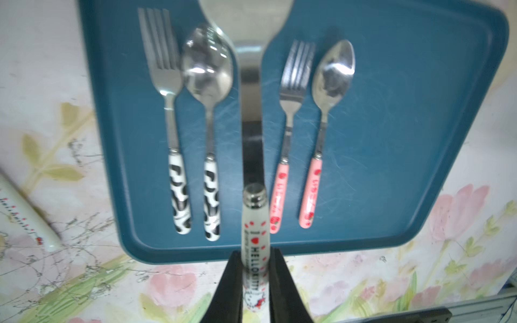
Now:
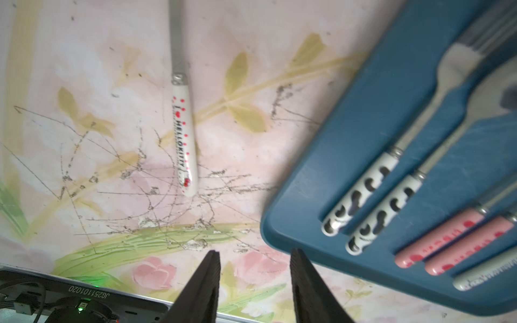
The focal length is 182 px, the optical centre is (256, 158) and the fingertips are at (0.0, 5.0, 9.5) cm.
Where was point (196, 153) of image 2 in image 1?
[41, 215]
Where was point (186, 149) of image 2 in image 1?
[20, 216]
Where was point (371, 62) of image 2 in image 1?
[106, 104]
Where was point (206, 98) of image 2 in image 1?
[21, 174]
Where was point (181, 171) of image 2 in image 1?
[30, 234]
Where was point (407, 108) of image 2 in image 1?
[162, 118]
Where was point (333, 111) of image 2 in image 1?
[106, 144]
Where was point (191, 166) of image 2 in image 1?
[36, 227]
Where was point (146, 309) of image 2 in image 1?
out of view
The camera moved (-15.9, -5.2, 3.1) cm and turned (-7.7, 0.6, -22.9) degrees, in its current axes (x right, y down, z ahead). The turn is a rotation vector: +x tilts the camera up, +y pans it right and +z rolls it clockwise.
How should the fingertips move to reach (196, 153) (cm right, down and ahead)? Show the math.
In image 1: (41, 215)
Lens distortion: small
Corrected for the turn = (41, 215) rotated by (7.7, -0.6, 22.9) degrees = (36, 102)
Disparity in x = 36 − 196 = -160 px
Pixels from centre = 36 − 256 = -220 px
Depth = (focal length × move right − pixels from centre × move ahead) / disparity = (182 × (-15.9) − (-220) × 3.1) / (-160) = (-2893.8 − (-682)) / (-160) = -2211.8 / (-160) = 13.8 cm
Right of the camera = (x − centre x) × depth / focal length = (196 − 256) × 13.8 / 182 = -4.5 cm
Down from the camera = (y − centre y) × depth / focal length = (153 − 158) × 13.8 / 182 = -0.4 cm
From the fingertips = (right, down, depth) − fingertips = (-4.5, -0.4, 13.8) − (0.0, 5.0, 9.5) = (-4.5, -5.4, 4.3) cm
Between the fingers? no
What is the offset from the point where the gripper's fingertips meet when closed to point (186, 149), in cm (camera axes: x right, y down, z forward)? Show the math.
In image 1: (20, 216)
Lens distortion: small
Corrected for the turn = (20, 216) rotated by (7.7, -0.6, 22.9) degrees = (15, 94)
Disparity in x = 15 − 186 = -171 px
Pixels from centre = 15 − 256 = -241 px
Depth = (focal length × move right − pixels from centre × move ahead) / disparity = (182 × (-15.9) − (-241) × 3.1) / (-171) = (-2893.8 − (-747.1)) / (-171) = -2146.7 / (-171) = 12.6 cm
Right of the camera = (x − centre x) × depth / focal length = (186 − 256) × 12.6 / 182 = -4.8 cm
Down from the camera = (y − centre y) × depth / focal length = (149 − 158) × 12.6 / 182 = -0.6 cm
From the fingertips = (right, down, depth) − fingertips = (-4.8, -0.6, 12.6) − (0.0, 5.0, 9.5) = (-4.8, -5.6, 3.1) cm
Between the fingers? no
